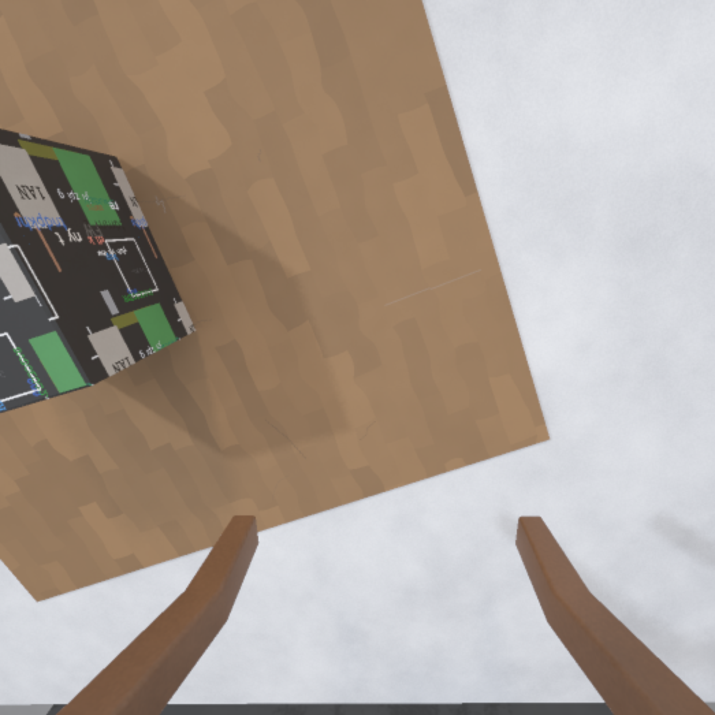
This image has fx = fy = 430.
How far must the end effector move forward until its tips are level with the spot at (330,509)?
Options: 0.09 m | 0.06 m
0.09 m
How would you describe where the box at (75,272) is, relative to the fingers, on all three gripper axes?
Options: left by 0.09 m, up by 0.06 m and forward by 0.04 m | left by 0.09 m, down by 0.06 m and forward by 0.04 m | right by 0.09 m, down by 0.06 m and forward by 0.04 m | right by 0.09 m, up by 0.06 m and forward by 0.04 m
left by 0.09 m, up by 0.06 m and forward by 0.04 m
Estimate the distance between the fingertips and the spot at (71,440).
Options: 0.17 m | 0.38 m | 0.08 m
0.17 m
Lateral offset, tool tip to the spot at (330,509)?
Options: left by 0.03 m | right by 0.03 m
left by 0.03 m
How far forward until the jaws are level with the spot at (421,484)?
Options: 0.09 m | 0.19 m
0.09 m
